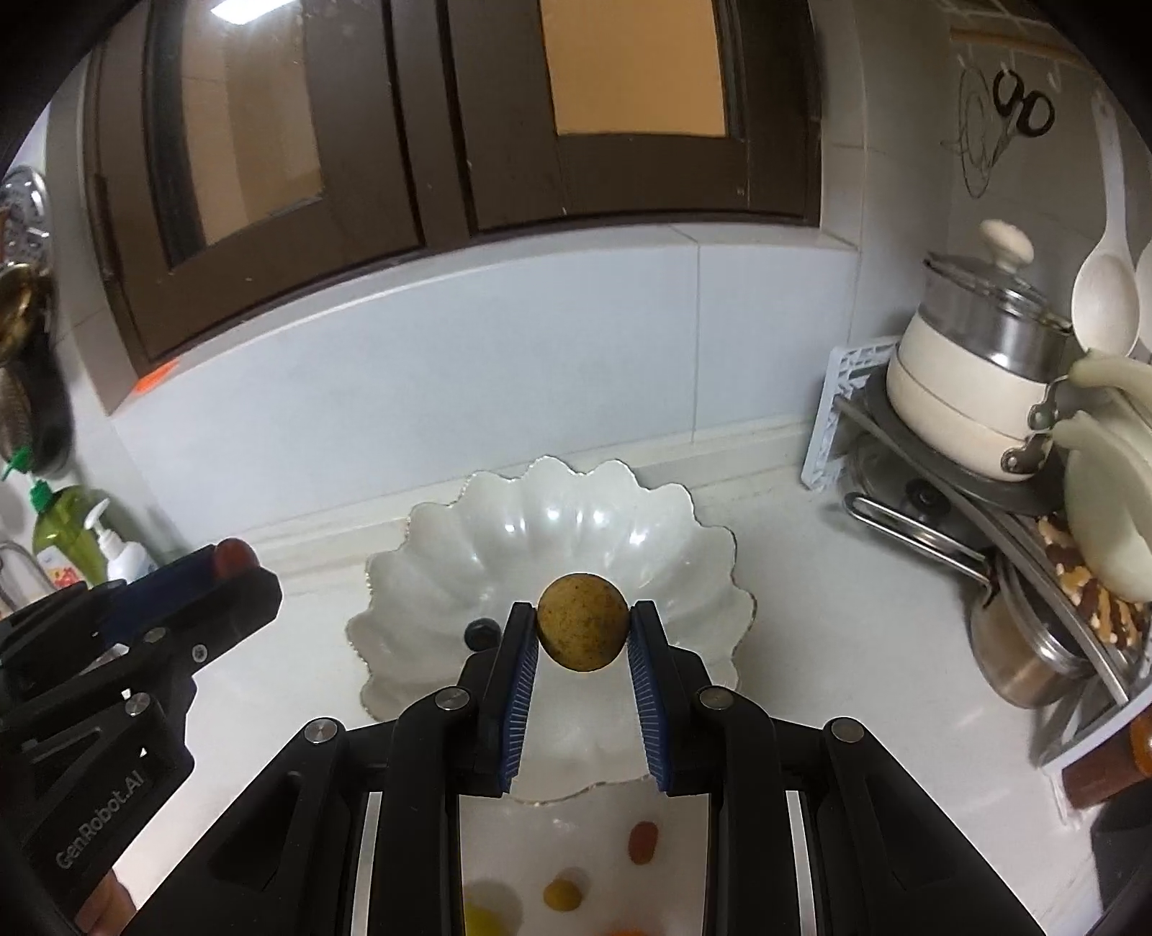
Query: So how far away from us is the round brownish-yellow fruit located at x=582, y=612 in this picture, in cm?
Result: 11.2 centimeters
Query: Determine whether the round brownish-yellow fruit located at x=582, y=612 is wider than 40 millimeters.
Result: No
